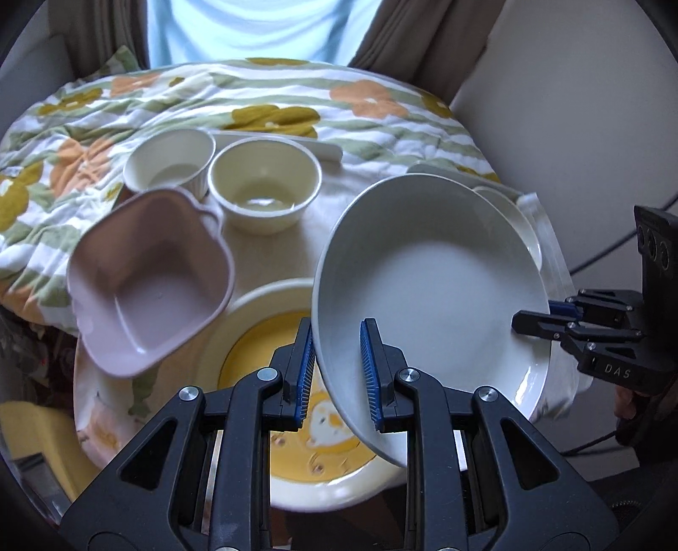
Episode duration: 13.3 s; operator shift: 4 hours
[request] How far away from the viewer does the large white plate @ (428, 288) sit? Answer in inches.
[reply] Looks like 5.8in.
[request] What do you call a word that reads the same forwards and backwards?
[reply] A palindrome
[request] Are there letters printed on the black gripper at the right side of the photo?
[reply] Yes, there are letters printed on it.
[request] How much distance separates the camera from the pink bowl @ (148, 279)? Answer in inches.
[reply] Around 8.0in.
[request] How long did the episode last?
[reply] 13.3 seconds
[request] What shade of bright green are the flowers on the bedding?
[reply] They aren't green; they're orange and mustard yellow.
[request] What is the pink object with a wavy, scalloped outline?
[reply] It is a bowl.
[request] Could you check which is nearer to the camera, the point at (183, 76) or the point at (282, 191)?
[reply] The point at (282, 191) is nearer.
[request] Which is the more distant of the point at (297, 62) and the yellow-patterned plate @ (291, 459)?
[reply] It would be the point at (297, 62).
